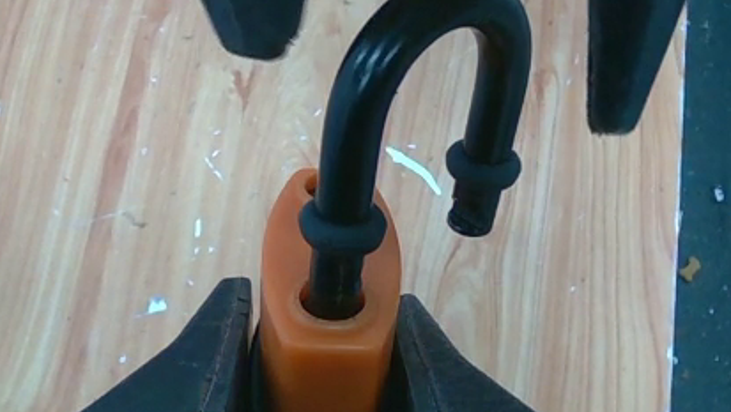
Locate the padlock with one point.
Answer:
(326, 370)

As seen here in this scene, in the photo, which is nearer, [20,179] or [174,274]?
[174,274]

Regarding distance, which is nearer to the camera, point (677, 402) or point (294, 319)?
point (294, 319)

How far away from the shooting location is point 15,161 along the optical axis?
0.404 m

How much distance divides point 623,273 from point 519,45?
9.30 inches

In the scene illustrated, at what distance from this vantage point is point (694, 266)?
0.305 metres

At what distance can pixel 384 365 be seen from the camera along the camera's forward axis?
9.7 cm

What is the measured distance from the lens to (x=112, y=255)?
0.371 m

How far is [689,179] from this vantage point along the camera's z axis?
316 millimetres

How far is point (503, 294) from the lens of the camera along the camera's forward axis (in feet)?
1.041

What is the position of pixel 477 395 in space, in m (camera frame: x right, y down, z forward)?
(0.013, 0.023, 0.092)

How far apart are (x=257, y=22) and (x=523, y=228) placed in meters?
0.245

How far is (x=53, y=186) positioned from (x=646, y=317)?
11.49 inches

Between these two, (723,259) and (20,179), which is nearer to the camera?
(723,259)

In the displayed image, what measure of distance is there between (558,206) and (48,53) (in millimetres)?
289

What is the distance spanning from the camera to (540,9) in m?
0.351

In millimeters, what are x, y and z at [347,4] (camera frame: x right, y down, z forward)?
(-9, -100, 379)

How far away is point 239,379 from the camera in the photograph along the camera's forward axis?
102mm
